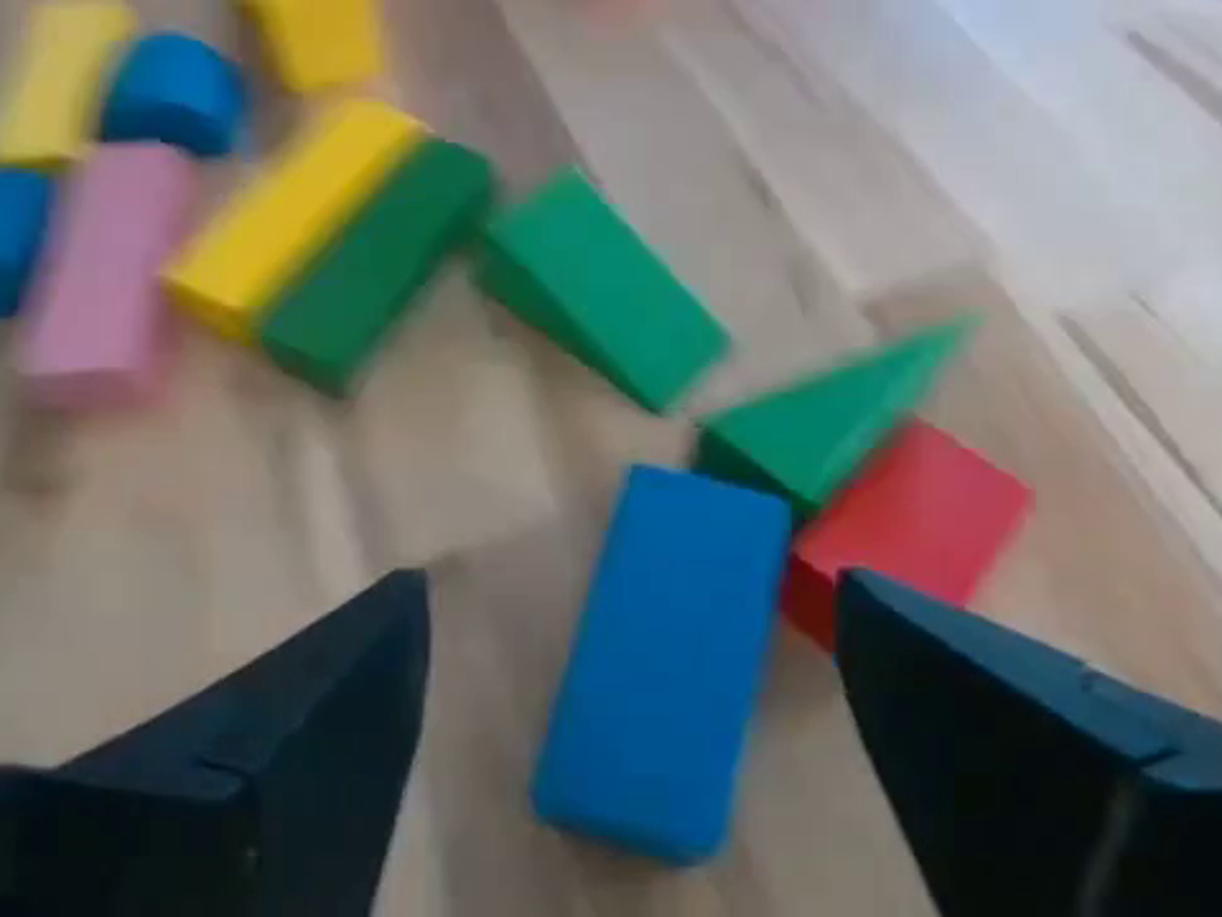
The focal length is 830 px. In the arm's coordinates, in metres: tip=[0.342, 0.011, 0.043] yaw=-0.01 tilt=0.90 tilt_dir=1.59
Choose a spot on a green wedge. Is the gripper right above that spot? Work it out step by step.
Green wedge: at (828, 413)
Where the gripper would land: (634, 661)
Gap right in the image ≈ 0.039 m
Gap up in the image ≈ 0.047 m
Image right, in the arm's axes = (cos(yaw), sin(yaw)) = (cos(-0.01), sin(-0.01)) = (1.000, -0.010)
Image up, in the arm's axes = (-sin(yaw), cos(yaw)) = (0.010, 1.000)
Move = gap right × image right + gap up × image up = 0.039 × (1.000, -0.010) + 0.047 × (0.010, 1.000) = (0.039, 0.047) m
New position = tip + move = (0.342, 0.011) + (0.039, 0.047) = (0.381, 0.058) m
Distance to move = √(0.039² + 0.047²) = 0.061 m
Lined up (within 0.02 m)? 0.061 ≥ 0.02, so no
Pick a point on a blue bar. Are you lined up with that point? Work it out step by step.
Blue bar: at (663, 661)
Where the gripper would land: (634, 661)
Gap right in the image ≈ 0.004 m
Gap up in the image ≈ 0.000 m
Image right, in the arm's axes = (cos(yaw), sin(yaw)) = (cos(-0.01), sin(-0.01)) = (1.000, -0.010)
Image up, in the arm's axes = (-sin(yaw), cos(yaw)) = (0.010, 1.000)
Move = gap right × image right + gap up × image up = 0.004 × (1.000, -0.010) + 0.000 × (0.010, 1.000) = (0.004, 0.000) m
New position = tip + move = (0.342, 0.011) + (0.004, 0.000) = (0.346, 0.011) m
Distance to move = √(0.004² + 0.000²) = 0.004 m
Lined up (within 0.02 m)? 0.004 < 0.02, so yes
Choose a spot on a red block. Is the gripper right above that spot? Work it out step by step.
Red block: at (910, 520)
Where the gripper would land: (634, 661)
Gap right in the image ≈ 0.053 m
Gap up in the image ≈ 0.030 m
Image right, in the arm's axes = (cos(yaw), sin(yaw)) = (cos(-0.01), sin(-0.01)) = (1.000, -0.010)
Image up, in the arm's axes = (-sin(yaw), cos(yaw)) = (0.010, 1.000)
Move = gap right × image right + gap up × image up = 0.053 × (1.000, -0.010) + 0.030 × (0.010, 1.000) = (0.053, 0.029) m
New position = tip + move = (0.342, 0.011) + (0.053, 0.029) = (0.395, 0.040) m
Distance to move = √(0.053² + 0.029²) = 0.060 m
Lined up (within 0.02 m)? 0.060 ≥ 0.02, so no
